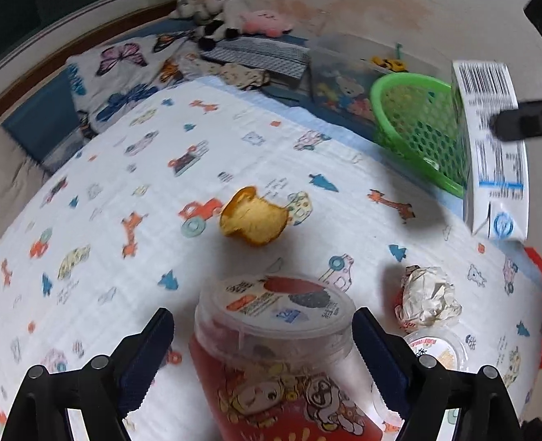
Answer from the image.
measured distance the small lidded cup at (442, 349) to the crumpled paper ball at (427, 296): 4 cm
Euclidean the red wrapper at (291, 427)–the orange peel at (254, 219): 15 cm
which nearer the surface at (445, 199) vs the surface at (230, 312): The surface at (230, 312)
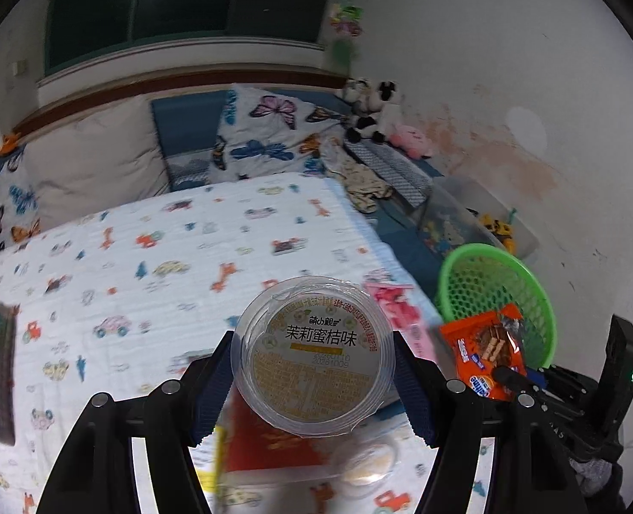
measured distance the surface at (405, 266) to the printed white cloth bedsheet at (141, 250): 77 cm
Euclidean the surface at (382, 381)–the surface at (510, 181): 108 cm
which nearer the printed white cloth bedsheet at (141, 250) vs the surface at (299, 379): The surface at (299, 379)
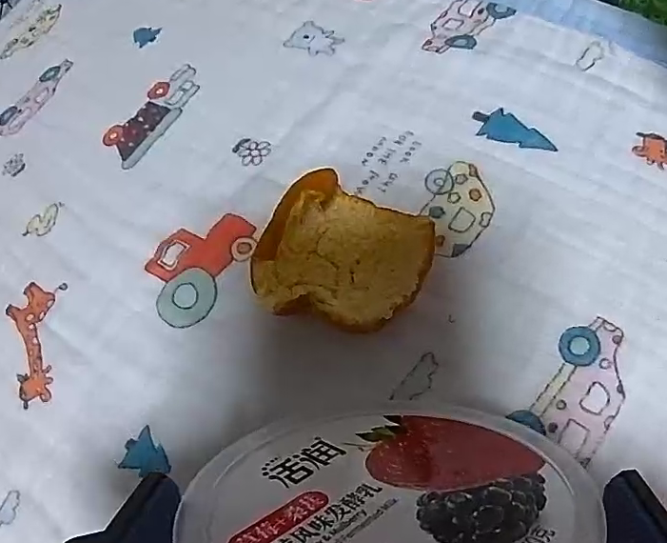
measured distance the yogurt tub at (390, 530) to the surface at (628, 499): 4 cm
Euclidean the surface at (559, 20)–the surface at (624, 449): 19 cm
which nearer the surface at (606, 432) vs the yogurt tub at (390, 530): The yogurt tub at (390, 530)
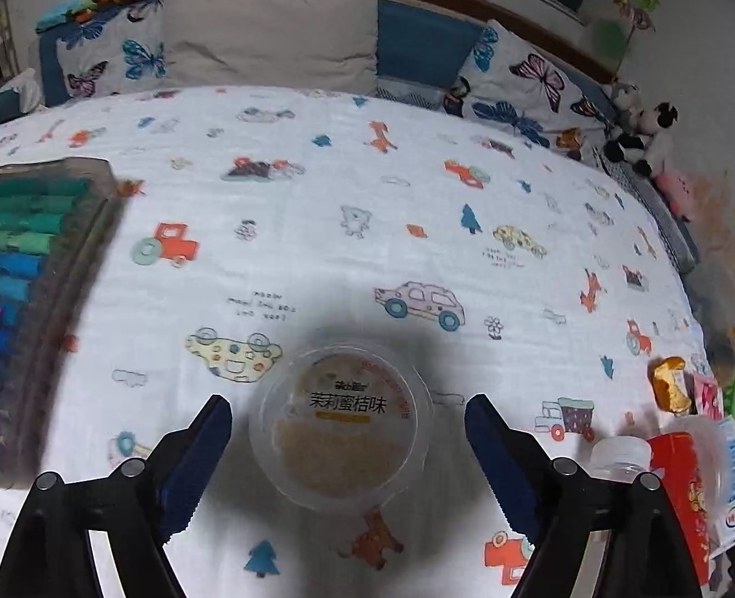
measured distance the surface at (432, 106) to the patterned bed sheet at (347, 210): 91 cm
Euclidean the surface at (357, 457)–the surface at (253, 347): 8 cm
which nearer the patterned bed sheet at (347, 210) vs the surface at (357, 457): The surface at (357, 457)
